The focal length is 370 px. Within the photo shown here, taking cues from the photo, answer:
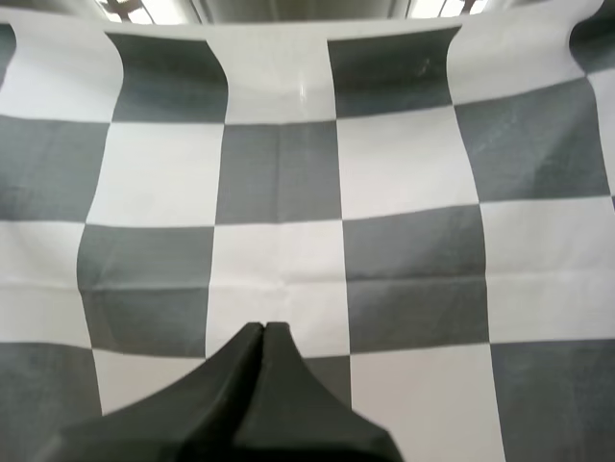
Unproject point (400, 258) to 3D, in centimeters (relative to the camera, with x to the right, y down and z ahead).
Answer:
(10.3, 2.7, 42.4)

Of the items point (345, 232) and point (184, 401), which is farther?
point (345, 232)

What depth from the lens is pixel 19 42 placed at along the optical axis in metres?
0.53

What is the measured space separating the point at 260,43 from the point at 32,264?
0.41 meters

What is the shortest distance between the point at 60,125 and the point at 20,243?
0.17 meters

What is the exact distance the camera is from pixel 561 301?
0.41 metres

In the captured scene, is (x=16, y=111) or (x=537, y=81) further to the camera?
(x=16, y=111)

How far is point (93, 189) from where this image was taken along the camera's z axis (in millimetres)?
480

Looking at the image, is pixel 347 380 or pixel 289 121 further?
pixel 289 121

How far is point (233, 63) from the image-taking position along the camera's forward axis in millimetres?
521

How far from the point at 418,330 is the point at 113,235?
38.0 centimetres

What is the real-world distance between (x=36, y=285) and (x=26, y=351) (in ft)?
0.27

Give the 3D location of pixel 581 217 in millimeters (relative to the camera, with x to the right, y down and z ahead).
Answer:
(316, -21, 427)

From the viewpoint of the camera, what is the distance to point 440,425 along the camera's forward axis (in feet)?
1.31

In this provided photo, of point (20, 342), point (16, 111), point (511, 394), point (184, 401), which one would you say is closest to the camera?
point (184, 401)

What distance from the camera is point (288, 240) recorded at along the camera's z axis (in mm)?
447

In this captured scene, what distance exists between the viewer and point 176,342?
0.42 metres

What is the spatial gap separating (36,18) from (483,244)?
672mm

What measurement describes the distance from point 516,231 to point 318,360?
269mm

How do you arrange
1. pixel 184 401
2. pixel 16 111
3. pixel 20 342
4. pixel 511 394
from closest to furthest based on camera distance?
1. pixel 184 401
2. pixel 511 394
3. pixel 20 342
4. pixel 16 111

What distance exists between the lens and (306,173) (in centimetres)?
48.3

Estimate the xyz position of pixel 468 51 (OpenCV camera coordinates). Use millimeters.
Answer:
(214, -248, 499)

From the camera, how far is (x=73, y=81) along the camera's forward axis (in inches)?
20.75
